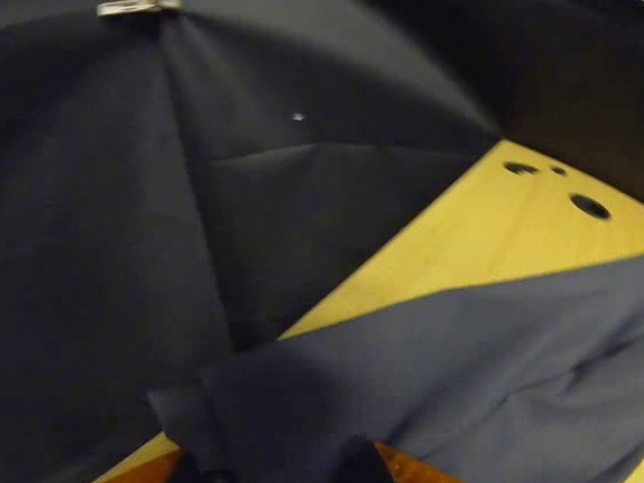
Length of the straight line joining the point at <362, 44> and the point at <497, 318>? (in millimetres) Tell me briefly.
It's about 414 millimetres.
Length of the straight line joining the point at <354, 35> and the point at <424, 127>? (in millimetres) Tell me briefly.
It's about 170 millimetres.
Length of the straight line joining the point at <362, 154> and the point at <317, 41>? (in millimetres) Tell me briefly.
It's about 188 millimetres.
